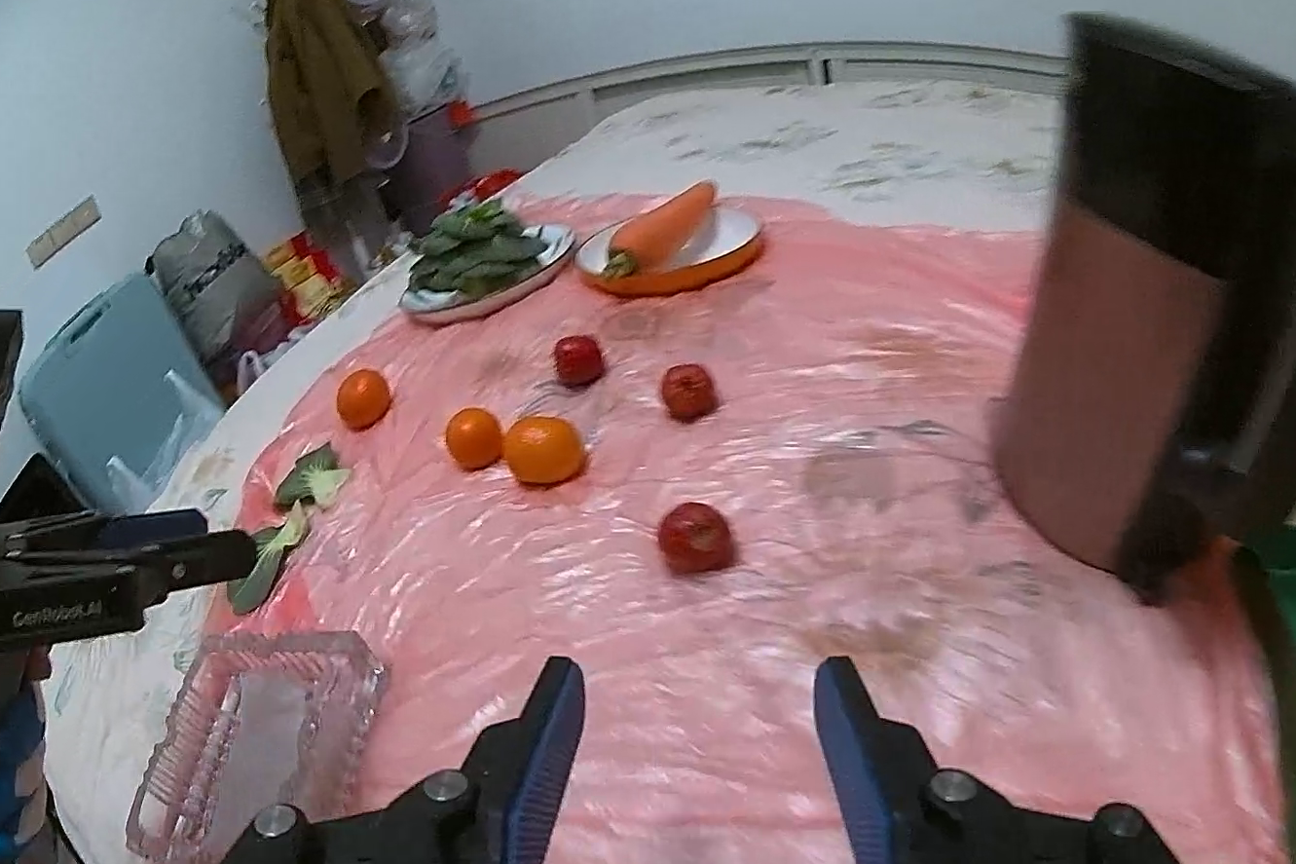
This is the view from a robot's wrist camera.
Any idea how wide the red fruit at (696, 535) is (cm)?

3.1 centimeters

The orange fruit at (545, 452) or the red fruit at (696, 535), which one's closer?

the red fruit

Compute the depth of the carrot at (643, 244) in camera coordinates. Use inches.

17.9 inches

